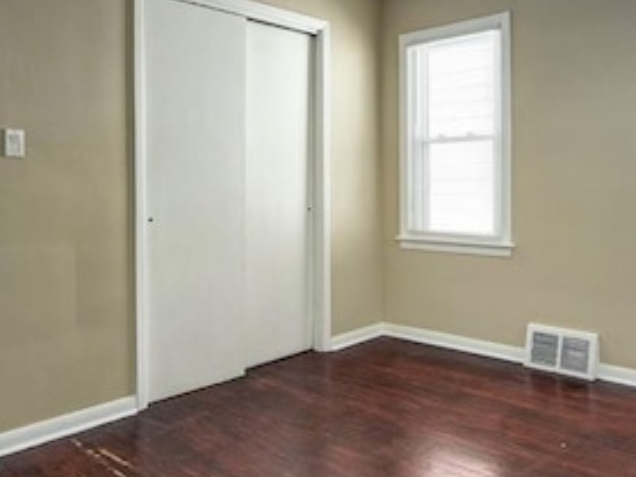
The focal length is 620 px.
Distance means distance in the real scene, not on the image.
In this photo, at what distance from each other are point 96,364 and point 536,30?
10.5ft

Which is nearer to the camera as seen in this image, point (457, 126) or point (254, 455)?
point (254, 455)

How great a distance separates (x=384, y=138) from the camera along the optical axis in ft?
15.5

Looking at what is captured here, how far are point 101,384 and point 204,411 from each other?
1.75 feet

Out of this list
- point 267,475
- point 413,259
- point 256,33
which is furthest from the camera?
point 413,259

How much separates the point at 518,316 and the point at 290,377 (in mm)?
1511

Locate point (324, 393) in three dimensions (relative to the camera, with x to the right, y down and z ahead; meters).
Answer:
(0.05, 0.85, 3.61)

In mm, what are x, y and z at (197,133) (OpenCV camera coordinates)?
(-693, -619, 3602)

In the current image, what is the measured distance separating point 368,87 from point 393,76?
0.71ft

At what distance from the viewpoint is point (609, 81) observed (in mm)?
3525

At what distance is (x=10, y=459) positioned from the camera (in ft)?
9.39

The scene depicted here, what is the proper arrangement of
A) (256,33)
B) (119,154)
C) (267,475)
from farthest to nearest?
1. (256,33)
2. (119,154)
3. (267,475)

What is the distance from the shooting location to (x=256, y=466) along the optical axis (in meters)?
2.74

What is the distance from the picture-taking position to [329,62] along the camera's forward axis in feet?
14.1

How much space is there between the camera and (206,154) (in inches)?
144

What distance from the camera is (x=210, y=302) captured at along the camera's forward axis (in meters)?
3.76

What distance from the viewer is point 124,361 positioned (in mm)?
3331

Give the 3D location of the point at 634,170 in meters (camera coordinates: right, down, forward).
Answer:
(1.82, -0.40, 3.48)

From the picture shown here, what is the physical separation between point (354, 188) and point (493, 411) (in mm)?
1930

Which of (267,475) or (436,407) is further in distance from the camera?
(436,407)

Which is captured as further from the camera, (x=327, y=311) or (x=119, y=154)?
(x=327, y=311)

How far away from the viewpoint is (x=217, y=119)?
370 centimetres

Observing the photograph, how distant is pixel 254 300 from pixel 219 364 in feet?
1.60
